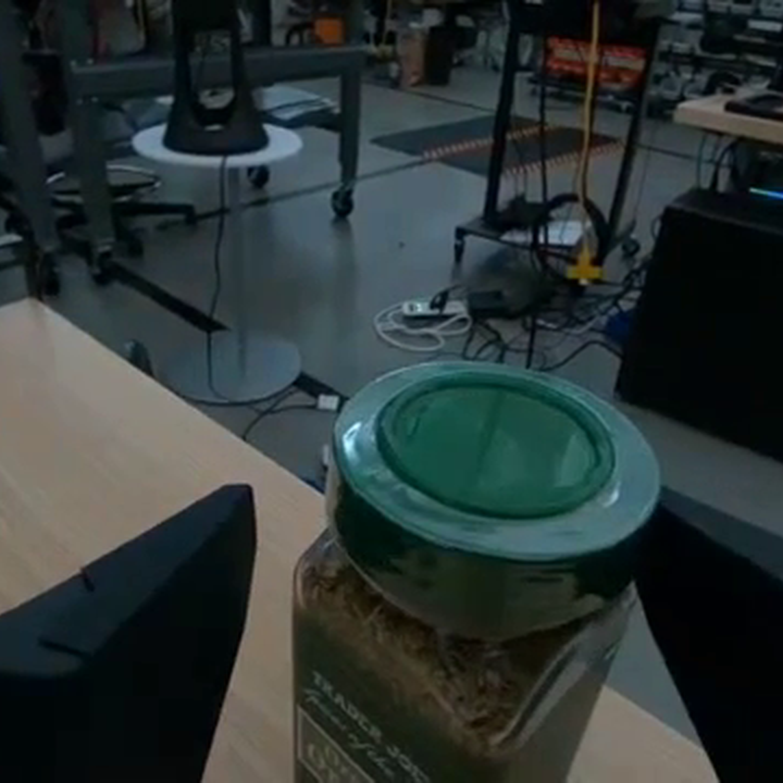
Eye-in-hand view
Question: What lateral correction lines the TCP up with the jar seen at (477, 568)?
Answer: 1 mm right

